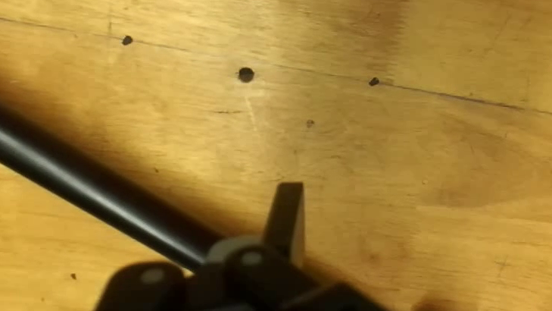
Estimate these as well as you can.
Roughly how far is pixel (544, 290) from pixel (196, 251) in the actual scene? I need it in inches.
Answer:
distance from pixel (544, 290) to pixel (196, 251) is roughly 9.6 inches
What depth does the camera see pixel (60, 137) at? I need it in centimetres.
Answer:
Relative to the camera, pixel (60, 137) sits at a depth of 35.7 centimetres.
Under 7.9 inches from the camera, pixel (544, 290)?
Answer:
No.
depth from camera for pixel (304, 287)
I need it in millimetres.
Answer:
The estimated depth of pixel (304, 287) from the camera is 103 millimetres.
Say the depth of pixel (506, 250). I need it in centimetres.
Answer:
The estimated depth of pixel (506, 250) from the camera is 37.0 centimetres.
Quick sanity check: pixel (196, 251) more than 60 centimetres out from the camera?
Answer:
No.
